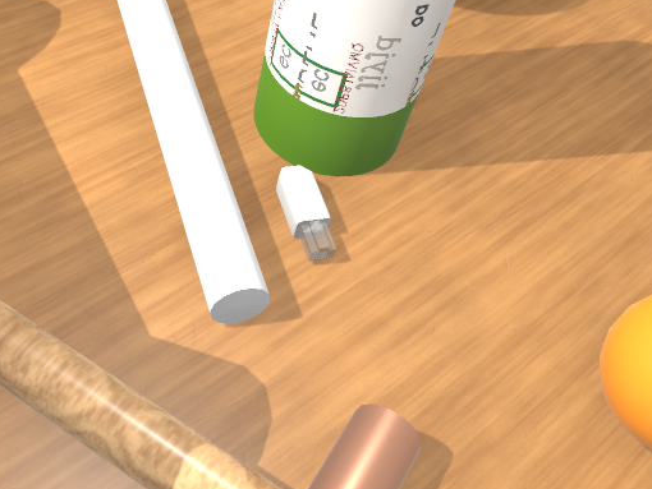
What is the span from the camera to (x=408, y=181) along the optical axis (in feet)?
1.345

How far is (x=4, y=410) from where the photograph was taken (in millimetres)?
298

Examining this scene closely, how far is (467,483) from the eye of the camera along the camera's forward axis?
321mm

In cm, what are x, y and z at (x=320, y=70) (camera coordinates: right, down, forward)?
(-0.3, -7.4, 35.4)

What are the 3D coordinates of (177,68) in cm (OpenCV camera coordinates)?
(-7.1, -8.4, 38.9)

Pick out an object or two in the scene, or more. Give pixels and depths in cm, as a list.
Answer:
- plug (306, 211): 36.8 cm
- hammer (160, 60): 39.0 cm

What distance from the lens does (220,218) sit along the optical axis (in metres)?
0.340

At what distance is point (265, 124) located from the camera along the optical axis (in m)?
0.400

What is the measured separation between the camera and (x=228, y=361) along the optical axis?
33.0 centimetres

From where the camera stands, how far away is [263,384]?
1.074 ft

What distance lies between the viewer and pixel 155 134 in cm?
39.5
